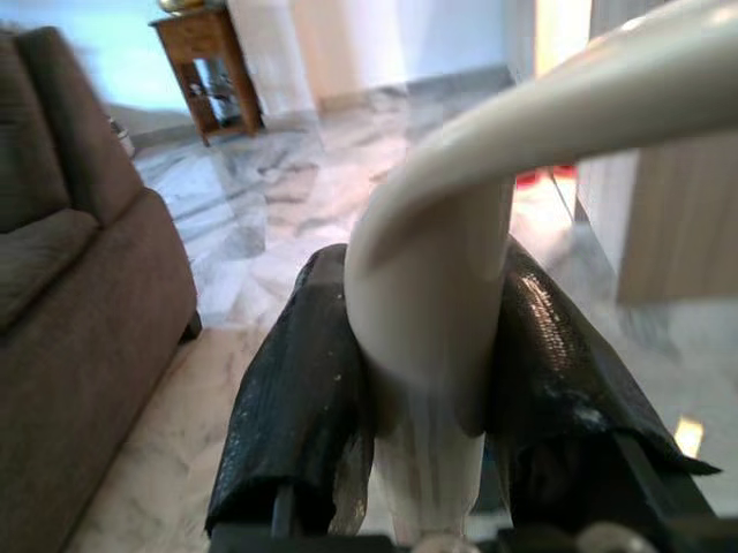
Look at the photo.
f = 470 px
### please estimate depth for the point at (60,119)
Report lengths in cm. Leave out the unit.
90.2

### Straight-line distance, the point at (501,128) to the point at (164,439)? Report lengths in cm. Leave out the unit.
116.2

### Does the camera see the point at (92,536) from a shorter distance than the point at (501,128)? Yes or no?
no

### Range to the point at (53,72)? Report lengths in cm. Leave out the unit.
89.1

